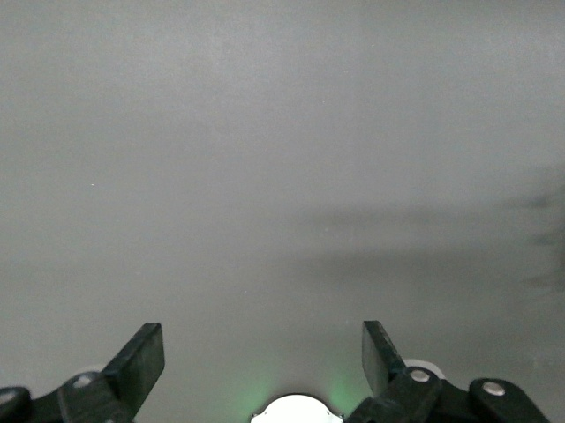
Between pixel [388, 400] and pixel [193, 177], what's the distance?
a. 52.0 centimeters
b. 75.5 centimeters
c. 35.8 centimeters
a
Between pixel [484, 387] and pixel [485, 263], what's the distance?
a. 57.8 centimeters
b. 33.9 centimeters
a
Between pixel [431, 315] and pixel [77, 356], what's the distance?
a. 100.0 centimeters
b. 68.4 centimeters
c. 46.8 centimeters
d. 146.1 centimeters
b
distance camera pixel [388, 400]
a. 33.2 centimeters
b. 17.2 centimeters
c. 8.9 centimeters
c
